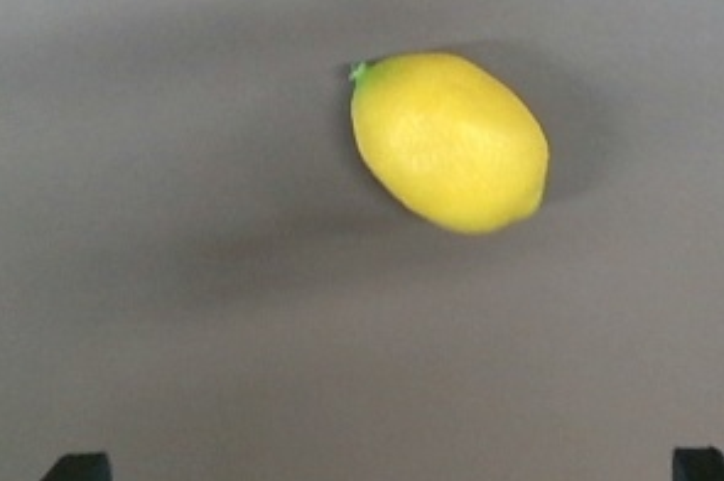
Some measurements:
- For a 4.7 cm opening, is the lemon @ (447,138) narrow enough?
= nope
